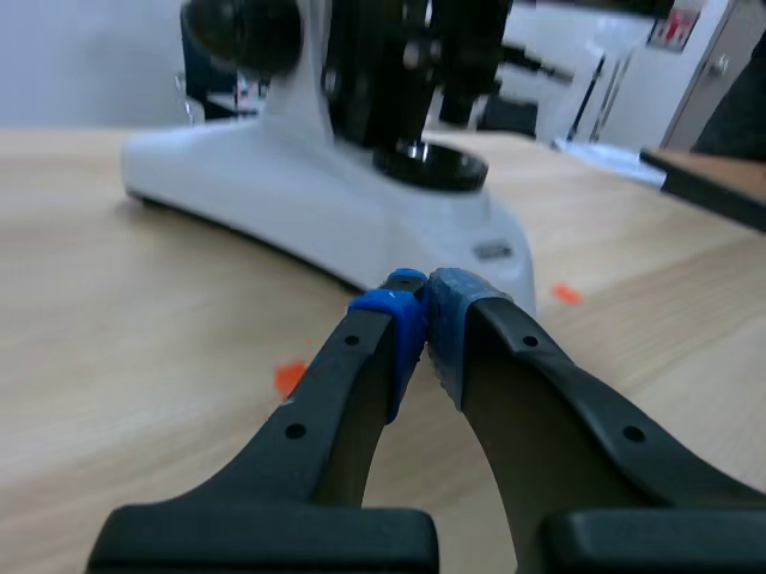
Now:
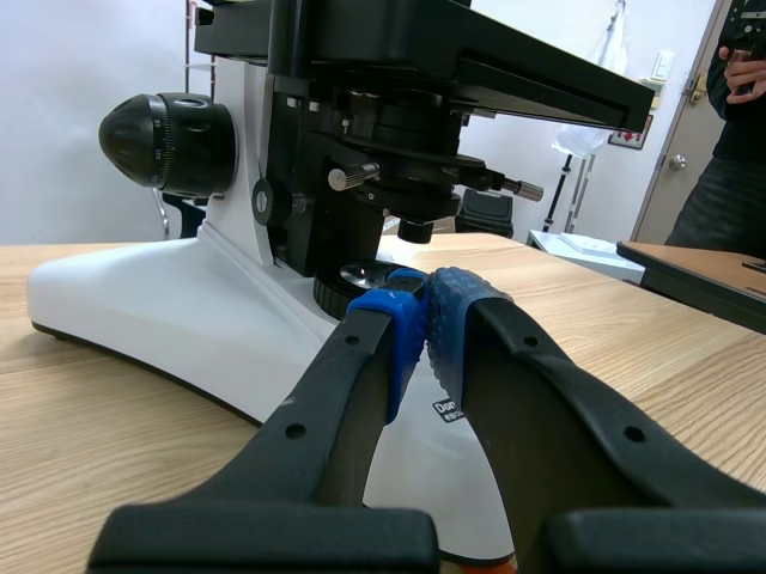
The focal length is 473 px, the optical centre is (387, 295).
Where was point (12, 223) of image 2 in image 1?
[40, 115]
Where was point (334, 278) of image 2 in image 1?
[392, 149]
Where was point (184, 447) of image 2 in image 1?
[268, 286]
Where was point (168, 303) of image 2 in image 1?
[247, 171]
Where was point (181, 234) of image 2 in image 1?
hidden
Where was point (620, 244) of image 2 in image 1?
[643, 153]
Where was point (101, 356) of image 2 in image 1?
[185, 220]
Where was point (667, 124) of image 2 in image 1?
[713, 25]
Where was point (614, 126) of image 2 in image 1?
[640, 15]
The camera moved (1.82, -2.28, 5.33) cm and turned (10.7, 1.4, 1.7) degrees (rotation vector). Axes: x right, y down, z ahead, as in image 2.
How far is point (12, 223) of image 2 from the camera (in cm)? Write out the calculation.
Same point in image 1: (40, 115)
Lens distortion: small
Without the rotation = (40, 115) rotated by (-10.7, -1.4, -1.7) degrees = (36, 218)
Disparity in x = 36 - 12 = 24 px
Pixels from centre = 36 - 387 = -351 px
Depth = (focal length · move right - pixels from centre · move ahead) / disparity = (473 · 1.82 - (-351) · 5.33) / 24 = (860.86 - (-1870.83)) / 24 = 2731.69 / 24 = 113.8 cm
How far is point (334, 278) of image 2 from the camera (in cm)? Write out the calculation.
Same point in image 1: (392, 149)
Lens distortion: small
Without the rotation = (392, 149) rotated by (-10.7, -1.4, -1.7) degrees = (378, 242)
Disparity in x = 378 - 334 = 44 px
Pixels from centre = 378 - 387 = -9 px
Depth = (focal length · move right - pixels from centre · move ahead) / disparity = (473 · 1.82 - (-9) · 5.33) / 44 = (860.86 - (-47.97)) / 44 = 908.83 / 44 = 20.7 cm
